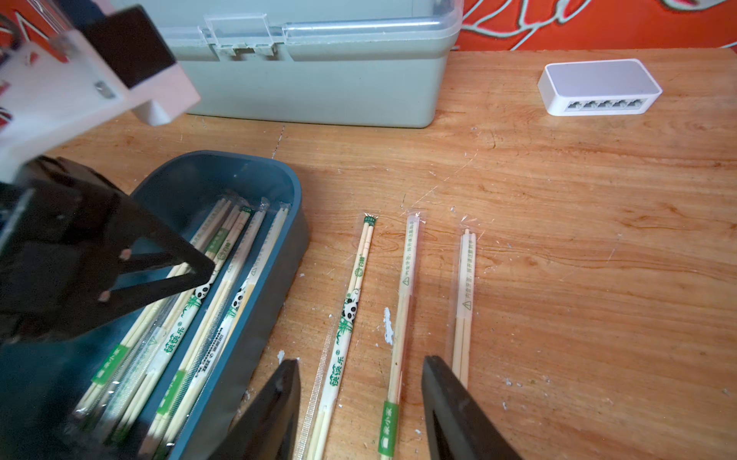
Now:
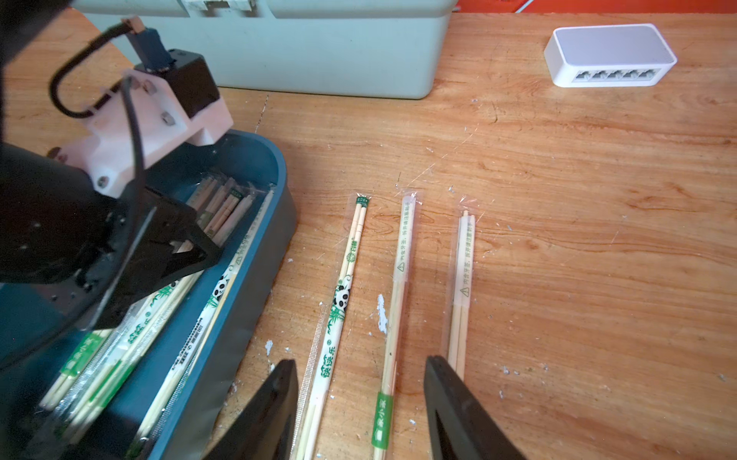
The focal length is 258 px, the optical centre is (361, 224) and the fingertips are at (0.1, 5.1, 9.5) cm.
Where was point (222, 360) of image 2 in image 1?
[238, 368]
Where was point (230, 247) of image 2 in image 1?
[249, 260]
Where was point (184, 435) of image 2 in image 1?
[201, 438]
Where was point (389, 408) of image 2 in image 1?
[395, 416]
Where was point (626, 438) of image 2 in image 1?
[631, 452]
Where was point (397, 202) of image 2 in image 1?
[402, 222]
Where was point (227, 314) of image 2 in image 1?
[245, 323]
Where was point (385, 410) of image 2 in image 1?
[391, 418]
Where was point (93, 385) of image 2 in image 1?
[126, 392]
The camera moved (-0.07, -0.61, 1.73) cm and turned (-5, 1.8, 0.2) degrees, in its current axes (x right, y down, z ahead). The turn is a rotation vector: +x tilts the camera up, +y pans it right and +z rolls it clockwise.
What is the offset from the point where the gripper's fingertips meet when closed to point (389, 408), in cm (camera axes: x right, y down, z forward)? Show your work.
In image 1: (395, 416)
Lens distortion: small
Without the rotation = (395, 416) rotated by (5, -1.8, -0.2) degrees = (386, 382)
Disparity in y = 382 − 408 = -26 px
Pixels from centre = 382 − 224 = 158 px
Depth = (focal length × move down − pixels from centre × move ahead) / disparity = (258 × (-0.61) − 158 × 1.73) / (-26) = (-157.38 − 273.34) / (-26) = -430.72 / (-26) = 16.6 cm
Right of the camera ≈ 1.8 cm
Down from the camera ≈ 11.1 cm
Offset = (right, down, depth) − fingertips = (1.8, 11.1, 16.6) − (0.1, 5.1, 9.5) = (1.7, 6.0, 7.1) cm
Would the fingertips close on that exact spot? no
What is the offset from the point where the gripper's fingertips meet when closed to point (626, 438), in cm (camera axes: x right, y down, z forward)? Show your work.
In image 1: (631, 452)
Lens distortion: small
Without the rotation = (631, 452) rotated by (5, -1.8, -0.2) degrees = (598, 408)
Disparity in y = 408 − 438 = -30 px
Pixels from centre = 408 − 224 = 184 px
Depth = (focal length × move down − pixels from centre × move ahead) / disparity = (258 × (-0.61) − 184 × 1.73) / (-30) = (-157.38 − 318.32) / (-30) = -475.7 / (-30) = 15.9 cm
Right of the camera ≈ 16.4 cm
Down from the camera ≈ 12.4 cm
Offset = (right, down, depth) − fingertips = (16.4, 12.4, 15.9) − (0.1, 5.1, 9.5) = (16.3, 7.3, 6.4) cm
Would the fingertips close on that exact spot? no
